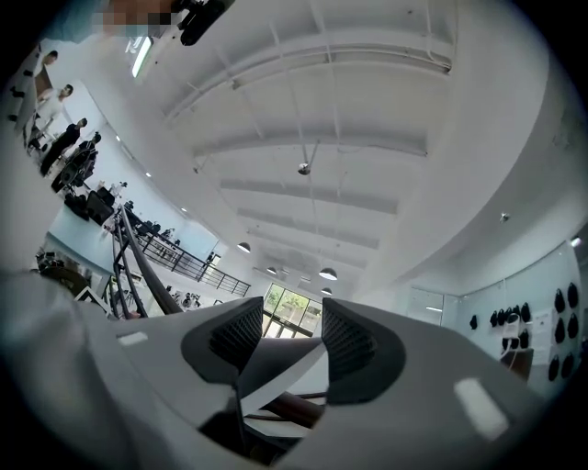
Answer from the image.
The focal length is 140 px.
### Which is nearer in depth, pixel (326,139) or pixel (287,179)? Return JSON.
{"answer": "pixel (326,139)"}

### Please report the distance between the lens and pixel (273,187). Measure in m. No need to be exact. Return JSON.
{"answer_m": 3.7}

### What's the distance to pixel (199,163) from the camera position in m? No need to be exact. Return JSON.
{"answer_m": 3.7}

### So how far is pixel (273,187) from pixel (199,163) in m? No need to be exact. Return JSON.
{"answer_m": 2.6}

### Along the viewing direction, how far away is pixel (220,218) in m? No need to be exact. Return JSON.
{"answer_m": 5.3}

